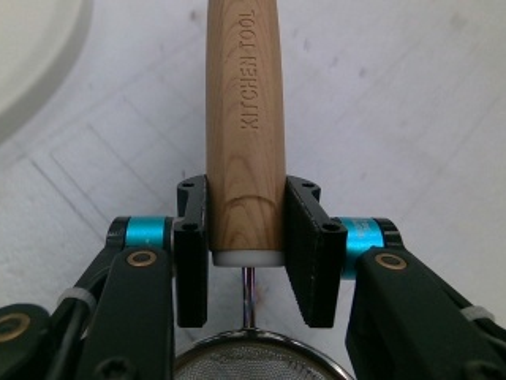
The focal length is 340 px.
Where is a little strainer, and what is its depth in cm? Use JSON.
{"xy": [250, 352], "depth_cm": 8.2}
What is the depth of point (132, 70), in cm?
15.8
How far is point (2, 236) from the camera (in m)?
0.124
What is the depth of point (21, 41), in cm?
14.6
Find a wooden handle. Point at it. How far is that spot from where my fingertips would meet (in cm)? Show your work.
Where the fingertips would meet: pixel (241, 212), depth ~ 11.4 cm
Wooden handle: pixel (245, 108), depth ~ 8.8 cm
Ahead = object depth - fingertip depth = 8.8 - 11.4 = -2.6 cm
Right of the fingertips ~ -0.1 cm
Down from the fingertips ~ -2.8 cm
Total distance = sqrt(ahead**2 + right**2 + down**2) = sqrt((-2.6)**2 + (-0.1)**2 + (-2.8)**2) = 3.8 cm
